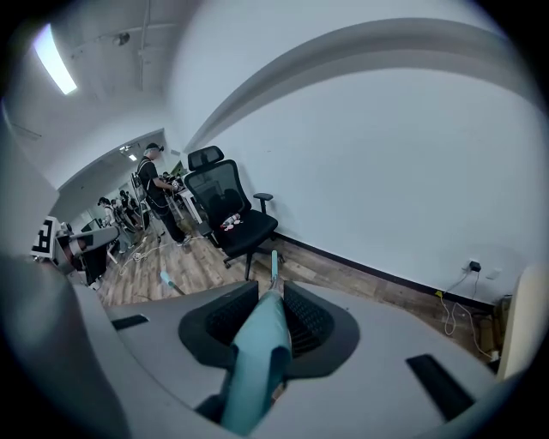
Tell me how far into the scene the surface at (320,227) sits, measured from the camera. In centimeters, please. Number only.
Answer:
103.6
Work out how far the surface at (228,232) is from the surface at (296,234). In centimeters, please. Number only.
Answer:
66.9
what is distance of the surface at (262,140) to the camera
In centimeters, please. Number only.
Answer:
94.6
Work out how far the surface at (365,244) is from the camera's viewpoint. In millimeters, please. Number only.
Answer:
806
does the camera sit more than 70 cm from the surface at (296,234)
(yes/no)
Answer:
yes
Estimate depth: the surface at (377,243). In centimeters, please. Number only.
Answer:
72.9
